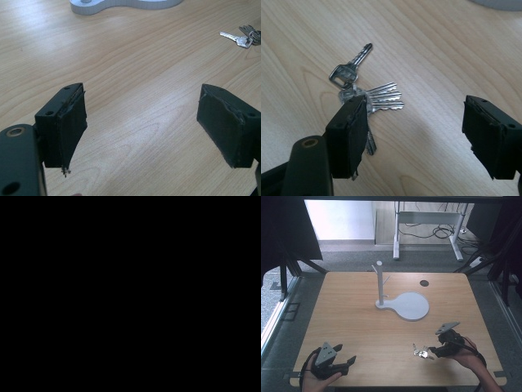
range to the spot at pixel 273,82	0.17 m.
distance from camera to the spot at pixel 361,40	0.17 m.
Euclidean distance the spot at pixel 446,54 to the spot at pixel 361,40	0.08 m.
